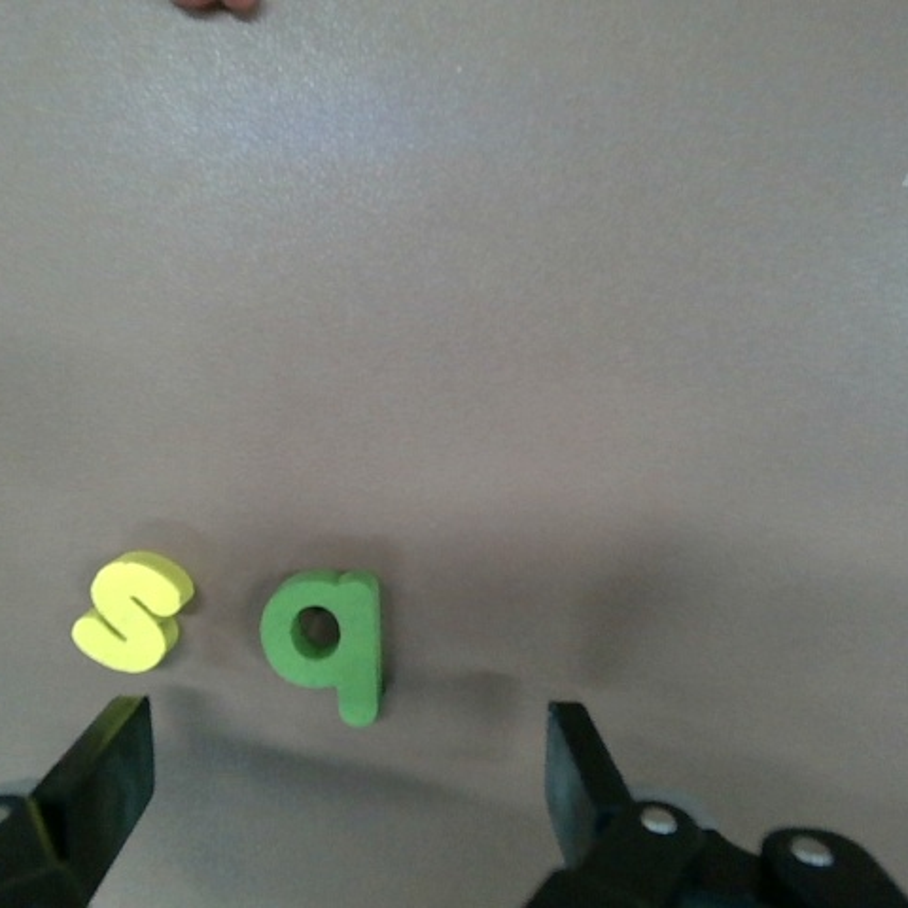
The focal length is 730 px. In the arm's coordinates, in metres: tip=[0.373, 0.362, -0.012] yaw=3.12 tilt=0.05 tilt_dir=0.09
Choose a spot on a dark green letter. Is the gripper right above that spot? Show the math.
Dark green letter: pixel (328, 640)
Spot straight below the gripper: (355, 723)
Error right in the picture ≈ -0.005 m
Error up in the picture ≈ 0.020 m
Picture right, in the arm's axes = (cos(yaw), sin(yaw)) = (cos(3.12), sin(3.12)) = (-1.000, 0.022)
Picture up, in the arm's axes = (-sin(yaw), cos(yaw)) = (-0.022, -1.000)
Move = error right × picture right + error up × picture up = -0.005 × (-1.000, 0.022) + 0.020 × (-0.022, -1.000) = (0.005, -0.020) m
Goal = tip + move = (0.373, 0.362) + (0.005, -0.020) = (0.378, 0.342) m
Distance to move = √(0.005² + (-0.020)²) = 0.021 m
Lined up (within 0.02 m)? 0.021 ≥ 0.02, so no
